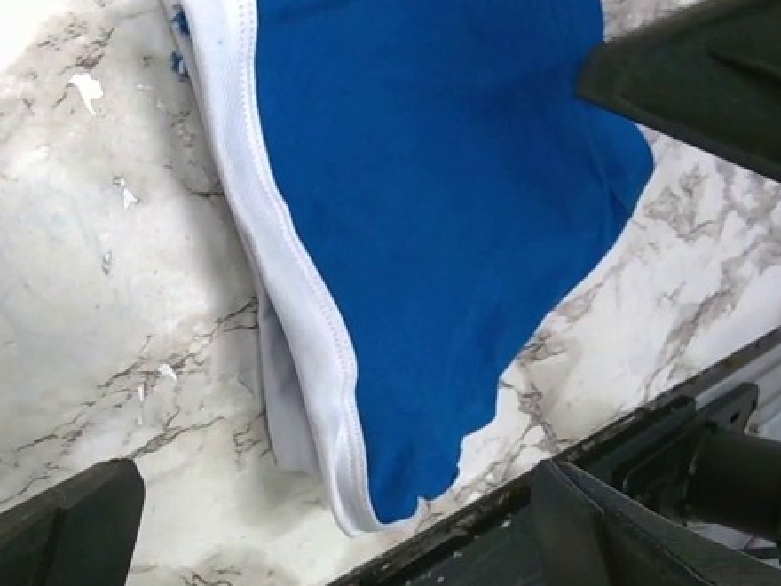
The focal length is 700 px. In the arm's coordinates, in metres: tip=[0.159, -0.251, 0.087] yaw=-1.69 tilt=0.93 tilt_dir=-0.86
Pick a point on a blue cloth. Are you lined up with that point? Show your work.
Blue cloth: at (457, 190)
Spot straight below the gripper: (166, 408)
Error right in the picture ~ 0.116 m
Error up in the picture ~ 0.064 m
Picture right, in the arm's axes = (cos(yaw), sin(yaw)) = (cos(-1.69), sin(-1.69)) = (-0.119, -0.993)
Picture up, in the arm's axes = (-sin(yaw), cos(yaw)) = (0.993, -0.119)
Move = error right * picture right + error up * picture up = 0.116 * (-0.119, -0.993) + 0.064 * (0.993, -0.119) = (0.050, -0.123) m
Goal = tip + move = (0.159, -0.251) + (0.050, -0.123) = (0.209, -0.374) m
Length of the move = sqrt(0.050**2 + (-0.123)**2) = 0.133 m
Lined up (within 0.02 m)? 0.133 >= 0.02, so no
